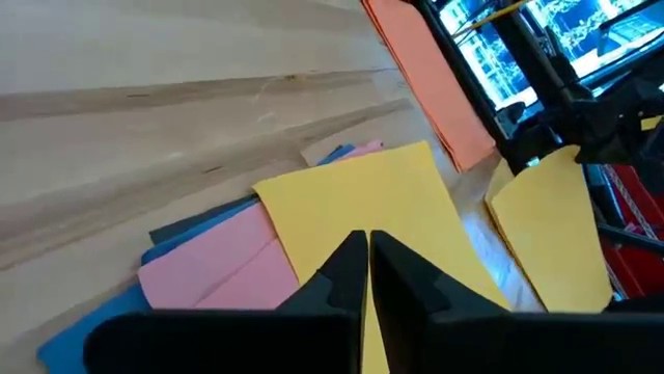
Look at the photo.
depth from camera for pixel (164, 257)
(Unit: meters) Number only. 0.150
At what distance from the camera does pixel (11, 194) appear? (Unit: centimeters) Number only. 12.5
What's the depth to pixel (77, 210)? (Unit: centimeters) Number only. 13.7
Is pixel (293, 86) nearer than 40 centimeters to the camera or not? yes
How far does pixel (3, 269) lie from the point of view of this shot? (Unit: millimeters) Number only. 115
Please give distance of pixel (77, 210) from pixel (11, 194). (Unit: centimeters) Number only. 2.0
